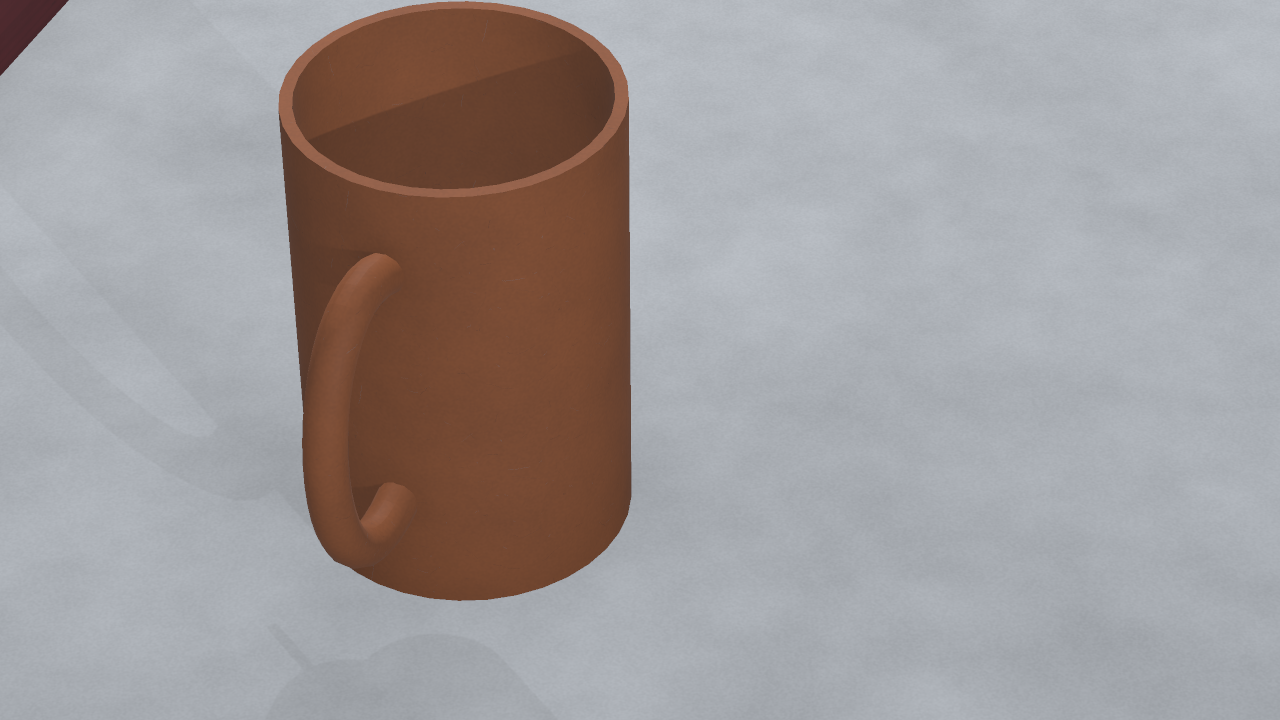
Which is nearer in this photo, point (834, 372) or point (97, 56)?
point (834, 372)

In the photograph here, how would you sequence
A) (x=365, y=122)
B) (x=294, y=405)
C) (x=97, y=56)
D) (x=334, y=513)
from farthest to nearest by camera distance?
(x=97, y=56) > (x=294, y=405) > (x=365, y=122) > (x=334, y=513)

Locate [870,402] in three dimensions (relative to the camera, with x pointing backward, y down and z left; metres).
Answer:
(-0.858, 0.011, -0.057)

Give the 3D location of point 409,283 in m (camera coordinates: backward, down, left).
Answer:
(-0.745, -0.016, 0.050)

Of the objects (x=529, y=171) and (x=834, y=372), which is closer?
(x=529, y=171)

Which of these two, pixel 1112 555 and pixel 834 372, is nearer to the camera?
pixel 1112 555

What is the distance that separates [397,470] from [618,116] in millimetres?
96

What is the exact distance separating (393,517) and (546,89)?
104 mm

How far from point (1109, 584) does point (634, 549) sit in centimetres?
11.1

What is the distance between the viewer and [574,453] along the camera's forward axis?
78.7 centimetres

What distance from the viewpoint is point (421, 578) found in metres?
0.80

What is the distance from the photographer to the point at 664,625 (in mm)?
794

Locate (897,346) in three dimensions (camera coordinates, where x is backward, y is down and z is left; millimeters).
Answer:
(-875, -3, -65)

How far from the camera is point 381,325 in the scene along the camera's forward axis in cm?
75.5

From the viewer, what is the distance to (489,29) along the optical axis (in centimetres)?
79.1

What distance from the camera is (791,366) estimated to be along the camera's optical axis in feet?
2.85

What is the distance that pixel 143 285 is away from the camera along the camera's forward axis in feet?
2.94

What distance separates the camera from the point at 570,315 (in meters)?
0.76

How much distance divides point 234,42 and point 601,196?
26.4 cm

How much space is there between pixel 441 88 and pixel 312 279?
0.209ft

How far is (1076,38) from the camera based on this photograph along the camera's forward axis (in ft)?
3.24

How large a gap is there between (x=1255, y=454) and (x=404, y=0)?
11.79 inches

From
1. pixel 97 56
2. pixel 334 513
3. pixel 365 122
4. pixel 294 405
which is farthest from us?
pixel 97 56
